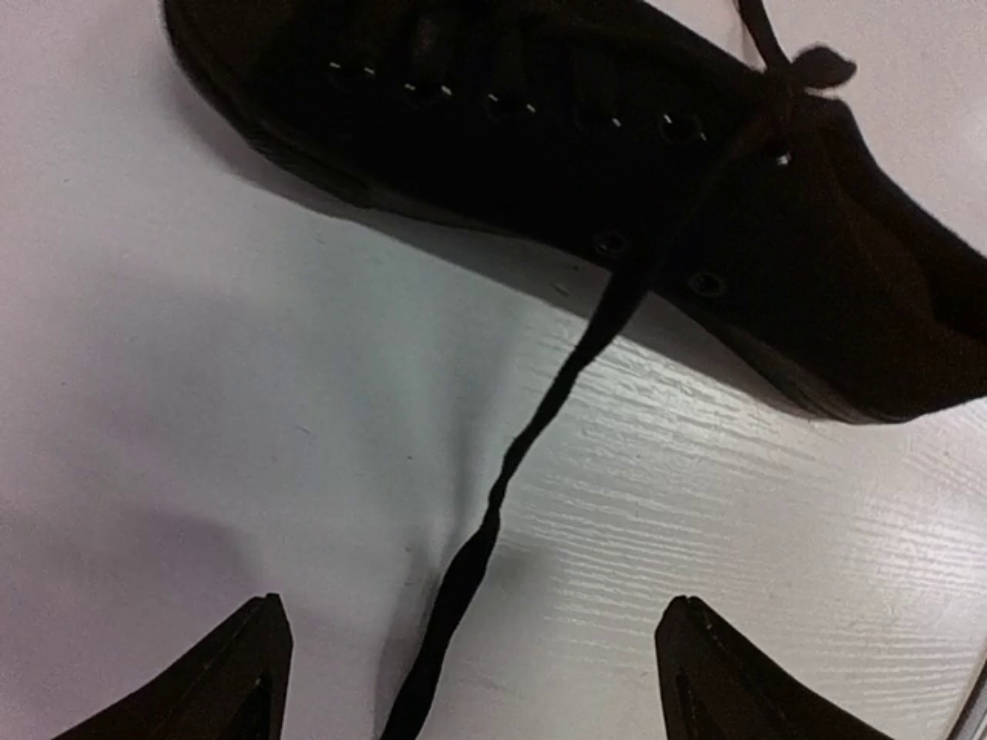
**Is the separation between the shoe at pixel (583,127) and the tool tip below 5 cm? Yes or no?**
No

